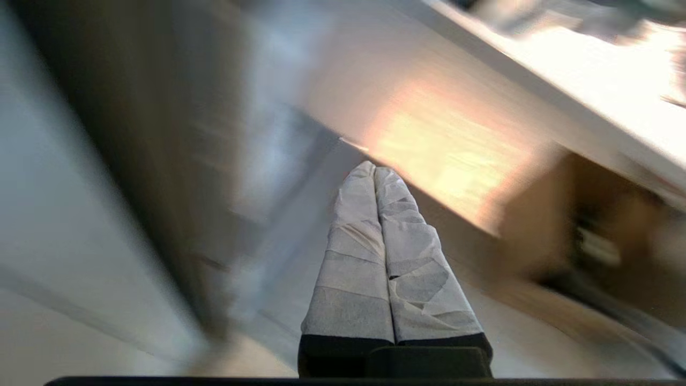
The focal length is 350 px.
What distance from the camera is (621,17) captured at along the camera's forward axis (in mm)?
476

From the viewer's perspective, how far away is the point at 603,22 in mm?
490
